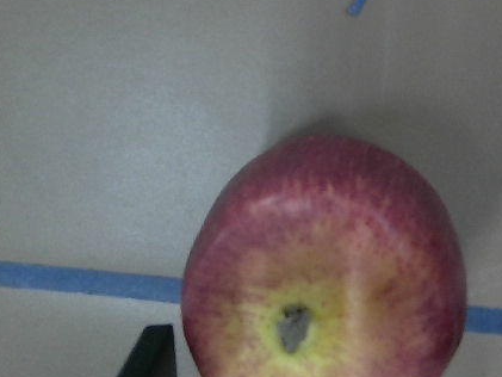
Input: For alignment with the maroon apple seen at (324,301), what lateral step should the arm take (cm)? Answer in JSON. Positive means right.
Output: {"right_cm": -0.6}
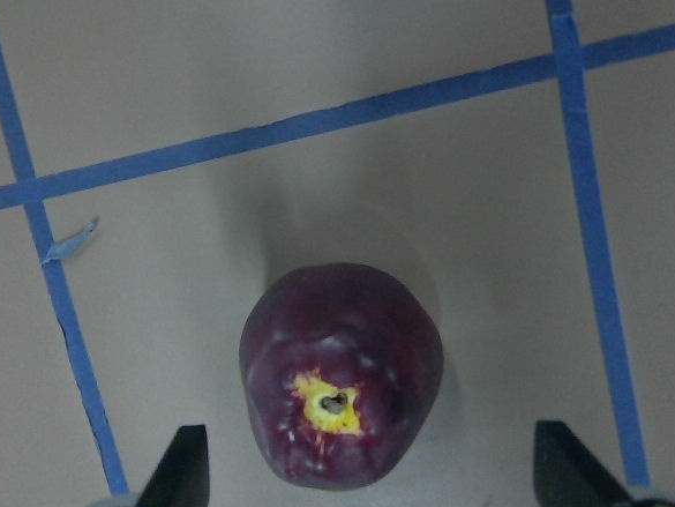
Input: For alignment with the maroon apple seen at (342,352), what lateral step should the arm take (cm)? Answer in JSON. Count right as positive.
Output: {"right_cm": -0.7}
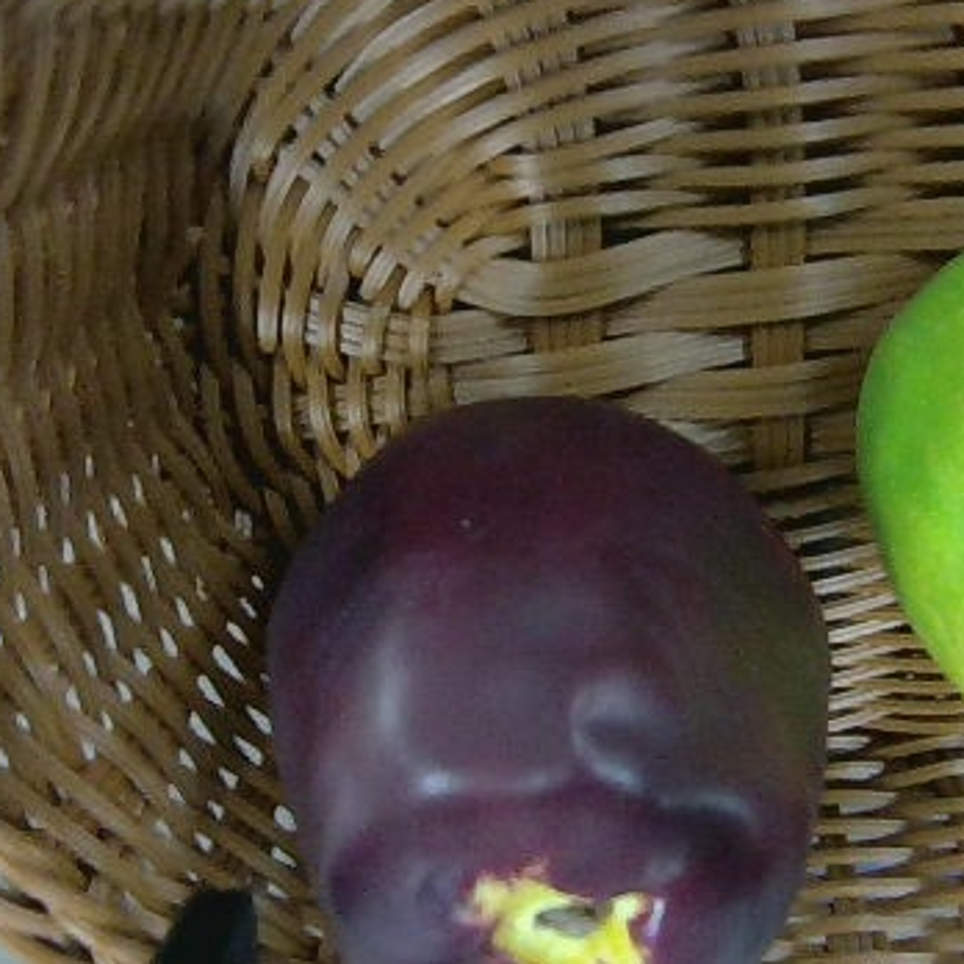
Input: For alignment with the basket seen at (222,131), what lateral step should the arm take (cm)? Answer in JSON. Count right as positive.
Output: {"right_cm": -5.8}
